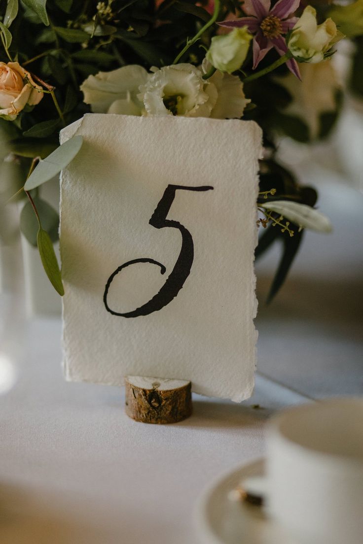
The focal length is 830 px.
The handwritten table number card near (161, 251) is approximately 10.7 centimeters in width.
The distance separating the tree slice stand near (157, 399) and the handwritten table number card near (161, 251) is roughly 8.3 centimeters.
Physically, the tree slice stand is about 3.7 centimeters in length.
